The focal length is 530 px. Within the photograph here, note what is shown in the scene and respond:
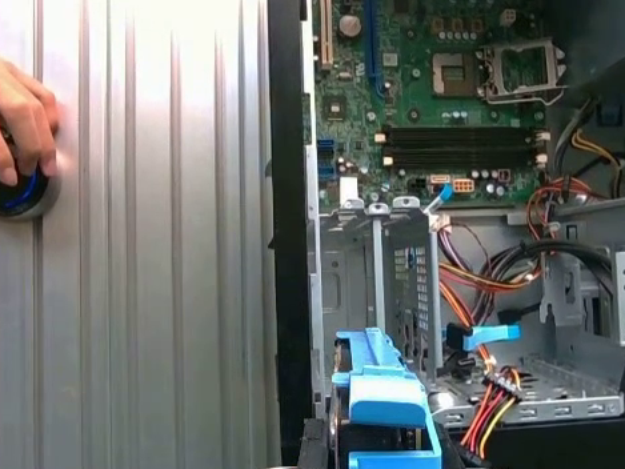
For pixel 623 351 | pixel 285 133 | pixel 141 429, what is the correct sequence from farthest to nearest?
pixel 141 429, pixel 623 351, pixel 285 133

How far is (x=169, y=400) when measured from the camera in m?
0.468

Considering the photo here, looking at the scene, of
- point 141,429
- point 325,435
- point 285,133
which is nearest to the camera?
point 325,435

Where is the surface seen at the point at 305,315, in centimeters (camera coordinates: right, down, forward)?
(-0.4, 4.6, 30.2)

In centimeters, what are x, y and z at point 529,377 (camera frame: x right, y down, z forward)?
(17.8, 11.8, 42.1)

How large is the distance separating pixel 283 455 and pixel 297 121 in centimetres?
19.1

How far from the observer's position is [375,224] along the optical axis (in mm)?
325

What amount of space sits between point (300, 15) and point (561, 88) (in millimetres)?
266

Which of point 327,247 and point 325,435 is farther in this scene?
point 327,247

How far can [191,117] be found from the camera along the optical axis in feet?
1.581

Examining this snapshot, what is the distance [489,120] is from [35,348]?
1.474 ft

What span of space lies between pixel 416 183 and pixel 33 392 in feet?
1.233

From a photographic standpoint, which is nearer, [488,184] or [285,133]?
[285,133]

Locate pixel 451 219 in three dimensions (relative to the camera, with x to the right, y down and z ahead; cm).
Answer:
(12.7, -1.4, 47.5)

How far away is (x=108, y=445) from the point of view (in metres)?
0.463

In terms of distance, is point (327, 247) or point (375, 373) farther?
point (327, 247)

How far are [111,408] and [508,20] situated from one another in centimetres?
49.5

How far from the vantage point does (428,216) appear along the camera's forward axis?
335 millimetres

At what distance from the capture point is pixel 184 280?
474mm

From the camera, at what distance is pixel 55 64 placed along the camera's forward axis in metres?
0.479

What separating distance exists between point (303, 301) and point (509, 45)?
0.325 meters

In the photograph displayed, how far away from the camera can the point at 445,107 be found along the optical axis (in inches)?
18.56

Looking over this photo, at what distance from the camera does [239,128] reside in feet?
1.586
